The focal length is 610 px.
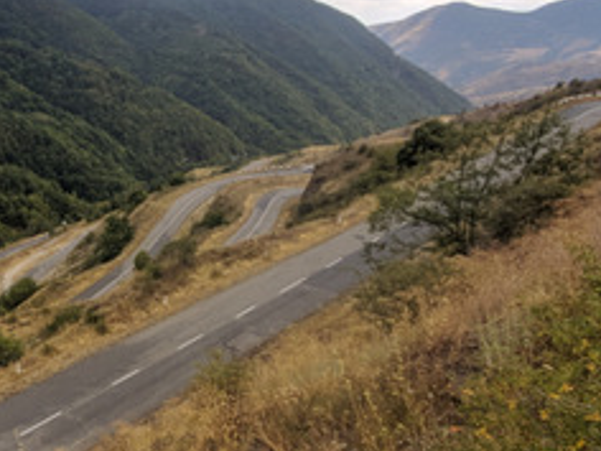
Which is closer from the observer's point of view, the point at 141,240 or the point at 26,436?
the point at 26,436

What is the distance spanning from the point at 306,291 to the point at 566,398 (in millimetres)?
17229

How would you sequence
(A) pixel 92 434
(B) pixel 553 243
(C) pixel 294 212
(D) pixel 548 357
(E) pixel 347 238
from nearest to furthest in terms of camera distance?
1. (D) pixel 548 357
2. (B) pixel 553 243
3. (A) pixel 92 434
4. (E) pixel 347 238
5. (C) pixel 294 212

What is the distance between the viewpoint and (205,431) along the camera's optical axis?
6.95 meters

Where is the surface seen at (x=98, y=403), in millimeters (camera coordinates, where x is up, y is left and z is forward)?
(-4252, 4751, 13661)

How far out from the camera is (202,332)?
17824 millimetres

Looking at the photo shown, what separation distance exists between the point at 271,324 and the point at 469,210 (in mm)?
6100

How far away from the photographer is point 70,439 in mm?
12070

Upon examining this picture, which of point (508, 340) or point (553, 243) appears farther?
point (553, 243)

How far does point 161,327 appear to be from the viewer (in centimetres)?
1842

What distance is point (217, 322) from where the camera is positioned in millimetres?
18562

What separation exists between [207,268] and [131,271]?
2044 centimetres

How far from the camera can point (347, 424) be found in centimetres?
628

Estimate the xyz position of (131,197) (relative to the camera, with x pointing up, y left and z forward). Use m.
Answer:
(3.16, 19.53, 67.95)

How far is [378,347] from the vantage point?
26.9 feet

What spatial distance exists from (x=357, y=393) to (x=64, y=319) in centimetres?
1514

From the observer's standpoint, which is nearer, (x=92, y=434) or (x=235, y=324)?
(x=92, y=434)

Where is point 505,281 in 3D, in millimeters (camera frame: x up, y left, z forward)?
(-702, -2295, 8607)

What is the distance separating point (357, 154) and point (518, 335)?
44.1 metres

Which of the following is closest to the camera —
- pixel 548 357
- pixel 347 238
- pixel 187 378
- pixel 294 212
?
pixel 548 357

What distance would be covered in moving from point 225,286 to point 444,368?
51.6 ft

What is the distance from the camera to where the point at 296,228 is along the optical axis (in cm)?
3095

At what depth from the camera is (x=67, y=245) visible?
5975 centimetres
